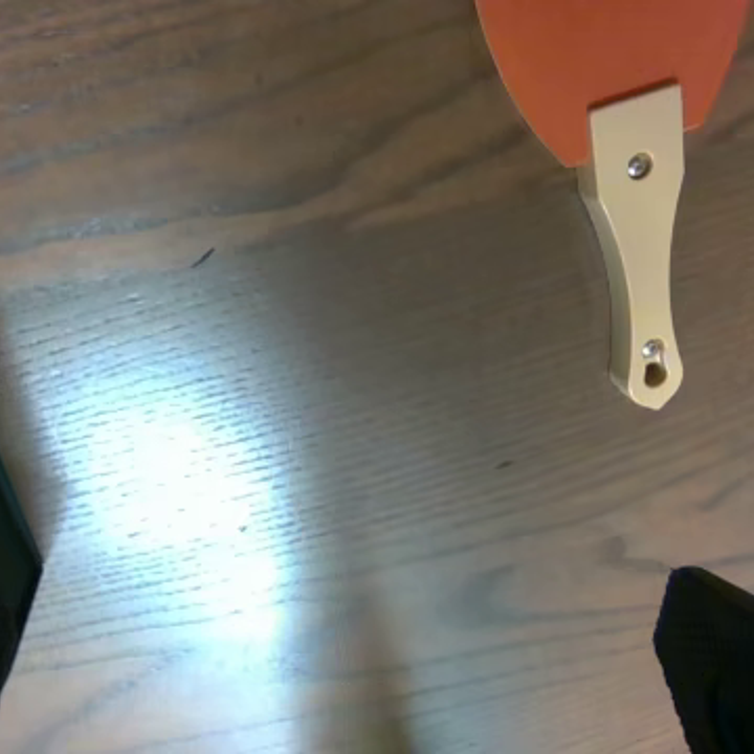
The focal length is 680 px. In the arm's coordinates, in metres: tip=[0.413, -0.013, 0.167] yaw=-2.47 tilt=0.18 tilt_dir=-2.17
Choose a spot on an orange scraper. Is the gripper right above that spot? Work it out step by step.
Orange scraper: pixel (612, 63)
Where the gripper would land: (252, 294)
Offset right in the image ≈ 0.123 m
Offset up in the image ≈ 0.081 m
Image right, in the arm's axes = (cos(yaw), sin(yaw)) = (cos(-2.47), sin(-2.47)) = (-0.783, -0.622)
Image up, in the arm's axes = (-sin(yaw), cos(yaw)) = (0.622, -0.783)
Move = offset right * image right + offset up * image up = 0.123 * (-0.783, -0.622) + 0.081 * (0.622, -0.783) = (-0.046, -0.140) m
New position = tip + move = (0.413, -0.013) + (-0.046, -0.140) = (0.367, -0.153) m
Distance to move = sqrt((-0.046)^2 + (-0.140)^2) = 0.147 m
Lined up (within 0.02 m)? 0.147 >= 0.02, so no
